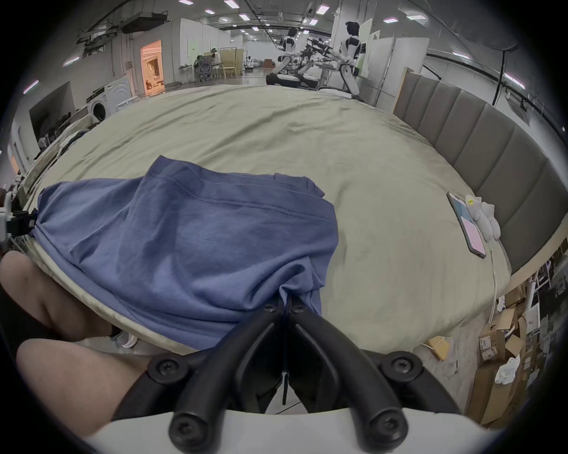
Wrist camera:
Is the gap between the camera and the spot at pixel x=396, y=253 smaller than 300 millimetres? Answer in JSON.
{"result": true}

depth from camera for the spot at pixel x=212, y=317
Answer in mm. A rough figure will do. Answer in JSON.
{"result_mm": 96}

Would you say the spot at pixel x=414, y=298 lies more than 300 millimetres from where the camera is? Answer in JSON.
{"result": false}

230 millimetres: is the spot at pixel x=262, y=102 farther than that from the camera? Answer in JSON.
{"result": true}

